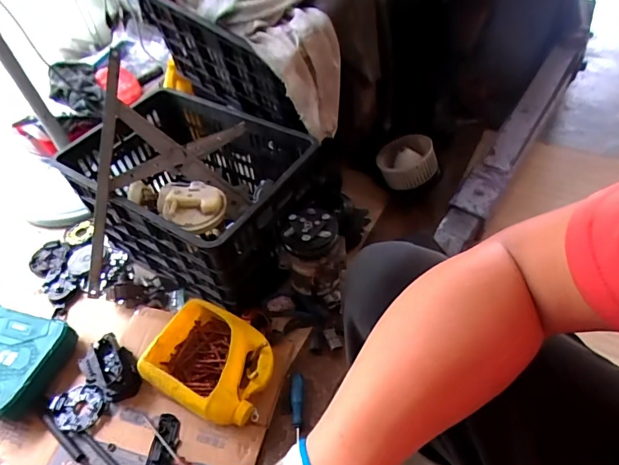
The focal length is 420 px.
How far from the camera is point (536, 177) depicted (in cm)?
129.0

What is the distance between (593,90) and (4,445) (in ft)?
6.885

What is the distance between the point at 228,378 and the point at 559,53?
1.450 meters

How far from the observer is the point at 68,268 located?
3.333ft

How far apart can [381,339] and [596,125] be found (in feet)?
5.118

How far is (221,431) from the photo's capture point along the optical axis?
0.761 metres

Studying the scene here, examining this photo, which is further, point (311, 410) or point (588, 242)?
point (311, 410)

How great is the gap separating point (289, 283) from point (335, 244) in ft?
0.490

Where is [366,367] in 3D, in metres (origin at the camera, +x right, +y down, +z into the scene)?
(0.037, 0.088, 0.271)

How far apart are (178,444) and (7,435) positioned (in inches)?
13.65

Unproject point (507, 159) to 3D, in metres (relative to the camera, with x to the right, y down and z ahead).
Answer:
(0.527, -0.194, 1.112)

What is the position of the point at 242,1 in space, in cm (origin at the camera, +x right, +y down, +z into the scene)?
(-13.7, -46.9, 84.7)

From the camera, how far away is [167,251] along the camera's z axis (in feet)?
2.828

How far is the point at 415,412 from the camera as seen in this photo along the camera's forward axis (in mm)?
251

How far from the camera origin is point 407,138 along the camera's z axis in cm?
112.9

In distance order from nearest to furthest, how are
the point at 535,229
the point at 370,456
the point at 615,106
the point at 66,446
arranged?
the point at 370,456
the point at 535,229
the point at 66,446
the point at 615,106

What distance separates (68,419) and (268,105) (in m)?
0.801

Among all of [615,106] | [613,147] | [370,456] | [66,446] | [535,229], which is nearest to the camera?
[370,456]

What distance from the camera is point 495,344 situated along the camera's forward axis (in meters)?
0.277

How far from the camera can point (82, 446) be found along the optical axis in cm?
76.5

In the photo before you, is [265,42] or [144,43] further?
[144,43]

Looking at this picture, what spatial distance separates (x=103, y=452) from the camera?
75.8 centimetres
